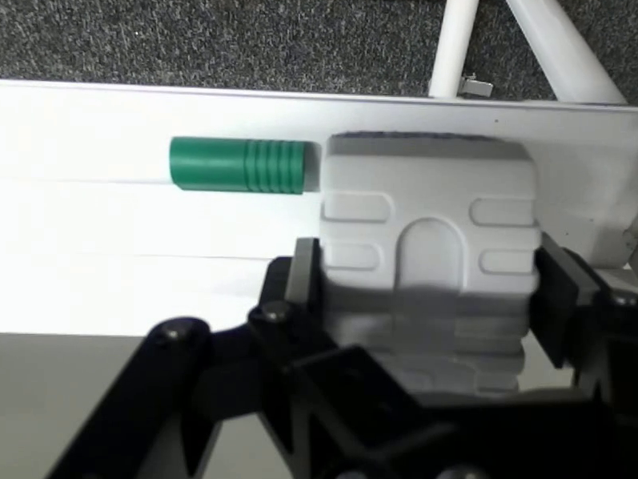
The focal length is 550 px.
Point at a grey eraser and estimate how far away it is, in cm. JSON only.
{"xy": [430, 225], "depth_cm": 15.6}
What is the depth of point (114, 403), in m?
0.100
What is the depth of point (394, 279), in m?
0.157
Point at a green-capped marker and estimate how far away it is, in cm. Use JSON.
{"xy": [236, 165], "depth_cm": 17.4}
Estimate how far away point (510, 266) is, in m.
0.156
